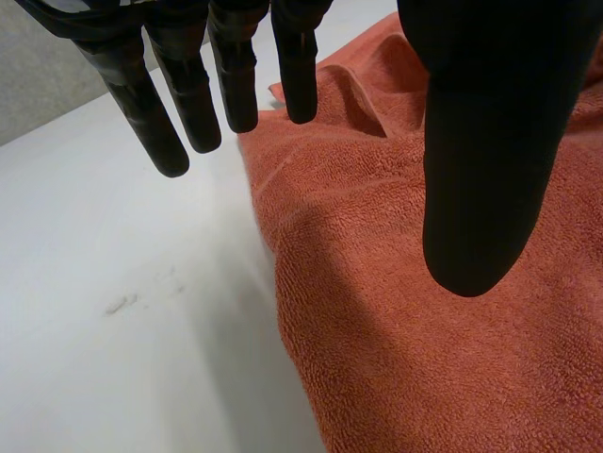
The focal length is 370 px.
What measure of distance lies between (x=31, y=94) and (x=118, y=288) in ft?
1.826

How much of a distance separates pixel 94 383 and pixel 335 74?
12.56 inches

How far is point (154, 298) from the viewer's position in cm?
28.2

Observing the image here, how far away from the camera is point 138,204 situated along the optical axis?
0.381 metres

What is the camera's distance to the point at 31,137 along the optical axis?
0.649 meters

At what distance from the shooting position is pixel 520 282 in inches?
8.48

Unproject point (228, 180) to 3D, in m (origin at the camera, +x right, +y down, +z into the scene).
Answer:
(-0.072, -0.048, 0.362)

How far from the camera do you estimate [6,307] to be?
326mm

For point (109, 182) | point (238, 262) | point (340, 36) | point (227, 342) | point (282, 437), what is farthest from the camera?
point (340, 36)

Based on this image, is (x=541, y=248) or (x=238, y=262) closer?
(x=541, y=248)

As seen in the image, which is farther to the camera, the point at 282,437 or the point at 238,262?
the point at 238,262

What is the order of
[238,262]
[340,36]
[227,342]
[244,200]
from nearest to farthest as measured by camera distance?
1. [227,342]
2. [238,262]
3. [244,200]
4. [340,36]

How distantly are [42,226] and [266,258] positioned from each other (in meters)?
0.290

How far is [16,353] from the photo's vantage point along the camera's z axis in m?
0.283

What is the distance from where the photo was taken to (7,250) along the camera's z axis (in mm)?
394

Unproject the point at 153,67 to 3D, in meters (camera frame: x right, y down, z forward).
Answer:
(-0.288, -0.313, 0.708)

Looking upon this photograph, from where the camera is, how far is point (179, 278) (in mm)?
289

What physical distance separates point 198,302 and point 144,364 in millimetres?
53

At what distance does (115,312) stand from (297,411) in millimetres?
165

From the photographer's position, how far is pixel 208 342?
0.803 feet

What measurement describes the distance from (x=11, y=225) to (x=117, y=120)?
22.6 centimetres

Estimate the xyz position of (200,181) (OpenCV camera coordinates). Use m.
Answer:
(-0.104, -0.049, 0.377)
